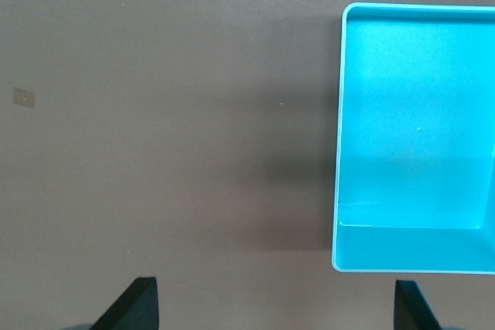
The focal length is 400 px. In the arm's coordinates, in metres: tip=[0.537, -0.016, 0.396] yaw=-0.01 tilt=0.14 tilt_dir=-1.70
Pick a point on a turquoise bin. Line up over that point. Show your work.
Turquoise bin: pixel (448, 89)
Going straight down, the gripper lands at: (301, 111)
Gap right in the picture ≈ 0.198 m
Gap up in the picture ≈ 0.031 m
Picture right, in the arm's axes = (cos(yaw), sin(yaw)) = (cos(-0.01), sin(-0.01)) = (1.000, -0.010)
Picture up, in the arm's axes = (-sin(yaw), cos(yaw)) = (0.010, 1.000)
Move = gap right × picture right + gap up × picture up = 0.198 × (1.000, -0.010) + 0.031 × (0.010, 1.000) = (0.198, 0.029) m
New position = tip + move = (0.537, -0.016) + (0.198, 0.029) = (0.735, 0.013) m
Length of the move = √(0.198² + 0.029²) = 0.200 m
Already lined up (within 0.02 m)? 0.200 ≥ 0.02, so no
